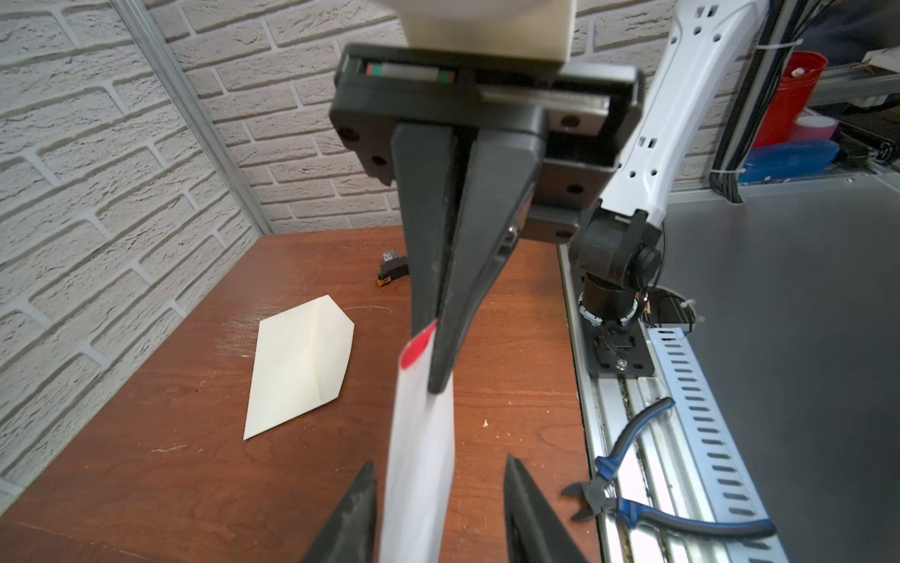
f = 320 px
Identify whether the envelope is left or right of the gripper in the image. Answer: left
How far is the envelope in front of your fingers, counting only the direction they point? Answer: 32.5cm
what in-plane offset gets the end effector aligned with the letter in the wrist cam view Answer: left by 0.4cm, up by 0.8cm
